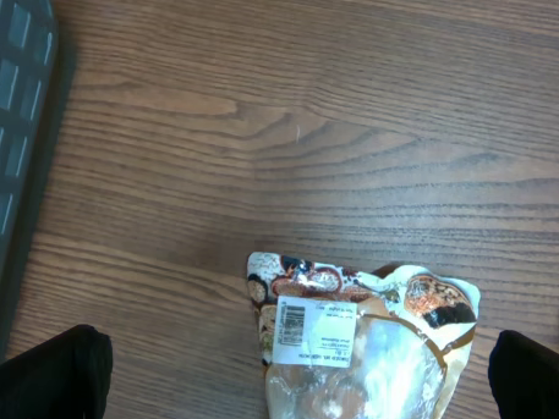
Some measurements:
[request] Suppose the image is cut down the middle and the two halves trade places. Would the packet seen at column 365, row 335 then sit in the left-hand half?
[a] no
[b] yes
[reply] b
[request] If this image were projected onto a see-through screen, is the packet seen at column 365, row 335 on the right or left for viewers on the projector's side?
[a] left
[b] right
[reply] b
